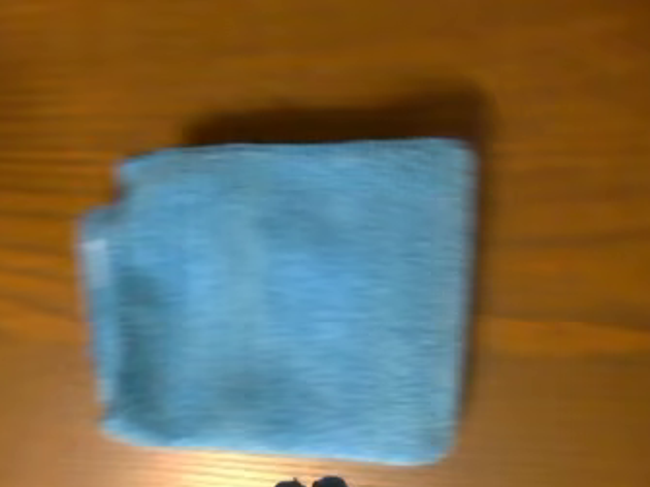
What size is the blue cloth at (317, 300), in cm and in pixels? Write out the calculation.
True size ≈ 15.0 cm
Edge pixels: (90, 300), (468, 300)
Size in the image = 468 - 90 = 378 px
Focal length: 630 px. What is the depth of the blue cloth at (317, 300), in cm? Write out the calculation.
Depth = focal length × true size / size in the image = 630 × 15.0 / 378 = 25.0 cm
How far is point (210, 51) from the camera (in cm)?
27.0
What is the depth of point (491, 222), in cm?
25.5
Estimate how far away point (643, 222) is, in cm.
24.2
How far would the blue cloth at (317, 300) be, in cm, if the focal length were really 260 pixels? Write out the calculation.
Depth = focal length × true size / size in the image = 260 × 15.0 / 378 = 10.3 cm
